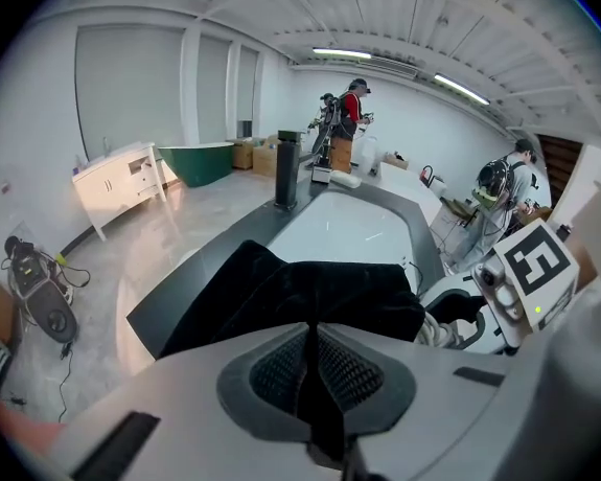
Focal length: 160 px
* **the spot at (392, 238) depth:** 37.7 cm
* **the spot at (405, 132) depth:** 301.0 cm
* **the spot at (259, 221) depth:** 34.9 cm
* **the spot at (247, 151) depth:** 250.4 cm
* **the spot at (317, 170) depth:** 53.4 cm
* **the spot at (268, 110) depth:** 318.6 cm
